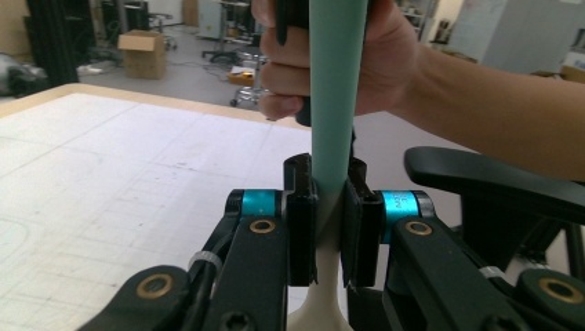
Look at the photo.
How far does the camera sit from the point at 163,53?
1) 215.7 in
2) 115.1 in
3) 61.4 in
2
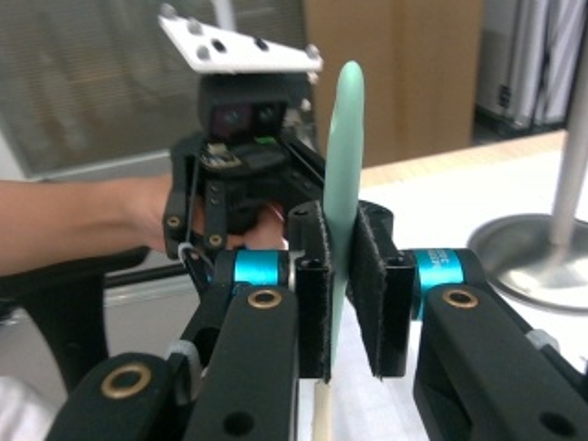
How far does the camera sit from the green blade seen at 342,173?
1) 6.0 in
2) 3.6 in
2
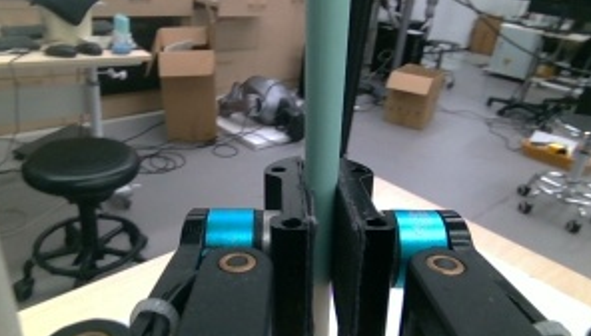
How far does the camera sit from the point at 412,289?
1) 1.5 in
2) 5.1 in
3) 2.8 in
3
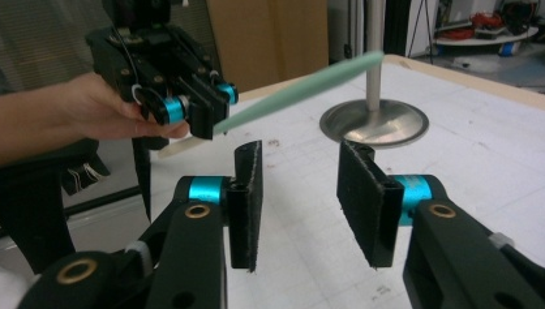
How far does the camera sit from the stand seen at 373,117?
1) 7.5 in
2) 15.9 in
2
